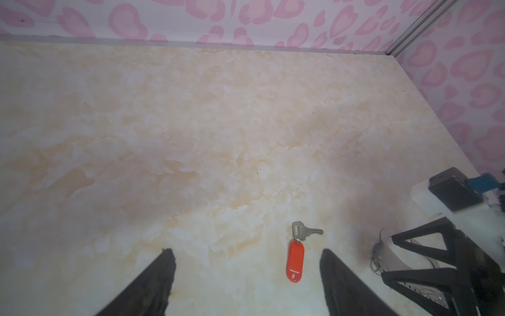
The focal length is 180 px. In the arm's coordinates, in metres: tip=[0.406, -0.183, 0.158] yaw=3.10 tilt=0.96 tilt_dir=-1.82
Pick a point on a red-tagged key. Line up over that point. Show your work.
Red-tagged key: pixel (295, 262)
Going straight down, the gripper lands at: (210, 256)
Offset right in the image ≈ 0.116 m
Offset up in the image ≈ -0.009 m
Image right, in the arm's axes = (cos(yaw), sin(yaw)) = (cos(3.10), sin(3.10)) = (-0.999, 0.042)
Image up, in the arm's axes = (-sin(yaw), cos(yaw)) = (-0.042, -0.999)
Move = offset right × image right + offset up × image up = 0.116 × (-0.999, 0.042) + (-0.009) × (-0.042, -0.999) = (-0.116, 0.014) m
New position = tip + move = (0.406, -0.183) + (-0.116, 0.014) = (0.290, -0.169) m
Length of the move = √((-0.116)² + 0.014²) = 0.117 m
Lined up already (within 0.02 m)? 0.117 ≥ 0.02, so no
